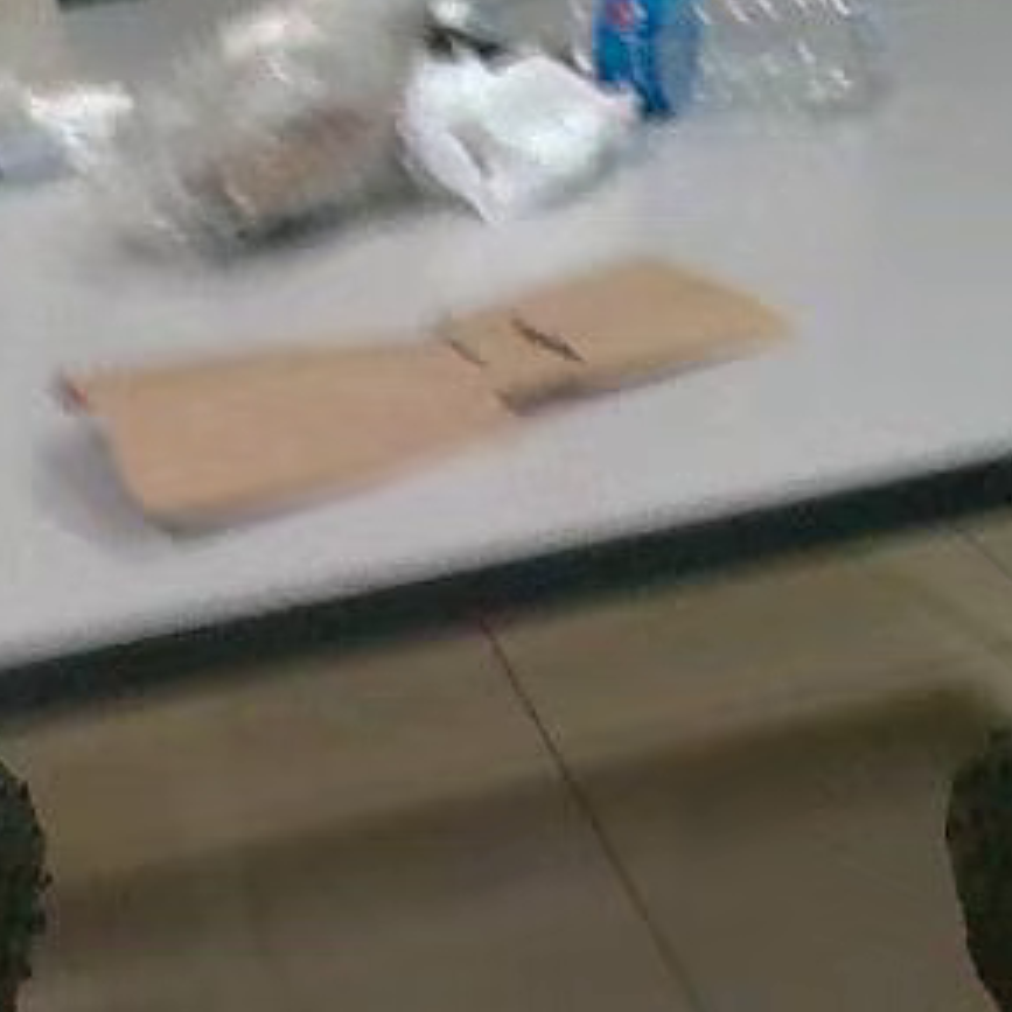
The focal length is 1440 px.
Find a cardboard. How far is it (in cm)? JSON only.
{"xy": [253, 432], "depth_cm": 31.5}
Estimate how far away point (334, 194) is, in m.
0.419
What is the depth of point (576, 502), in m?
0.285
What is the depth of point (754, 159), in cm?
45.2
